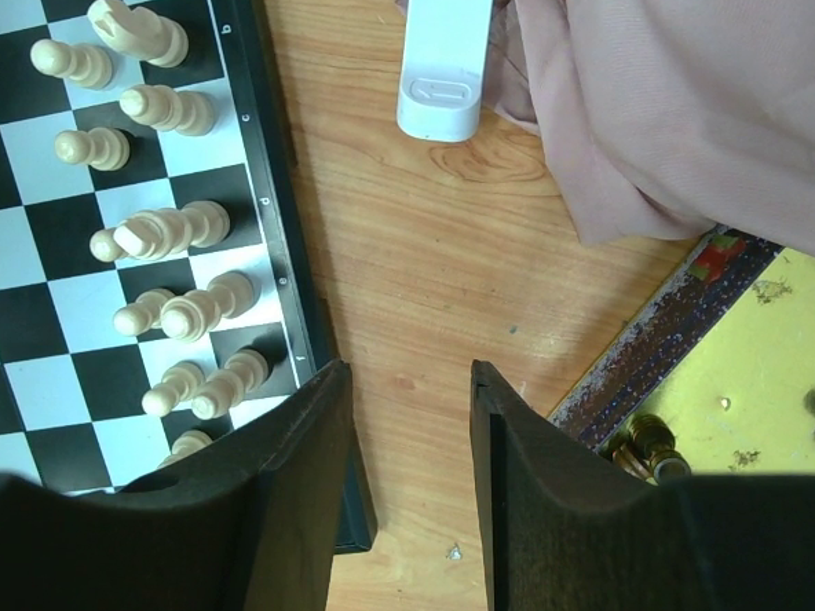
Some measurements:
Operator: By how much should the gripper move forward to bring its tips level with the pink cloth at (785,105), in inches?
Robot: 1.6 inches
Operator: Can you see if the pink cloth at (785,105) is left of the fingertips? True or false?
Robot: false
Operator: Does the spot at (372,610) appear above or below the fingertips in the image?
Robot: below
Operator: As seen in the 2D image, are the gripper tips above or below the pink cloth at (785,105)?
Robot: below
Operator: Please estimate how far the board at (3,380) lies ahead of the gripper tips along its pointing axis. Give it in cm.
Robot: 5.5 centimeters
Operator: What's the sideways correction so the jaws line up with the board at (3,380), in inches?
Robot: left 7.1 inches
